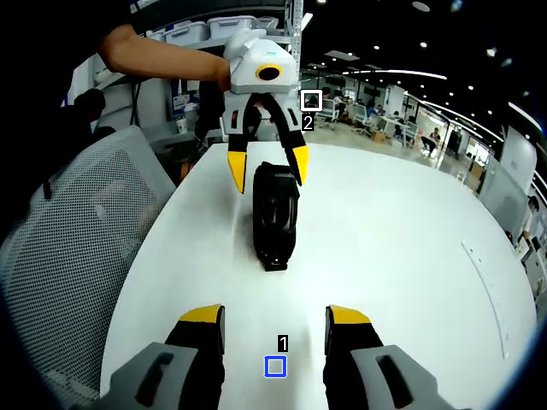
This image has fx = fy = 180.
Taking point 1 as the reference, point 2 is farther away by 4.0 m.
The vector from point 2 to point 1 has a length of 5.4 m.
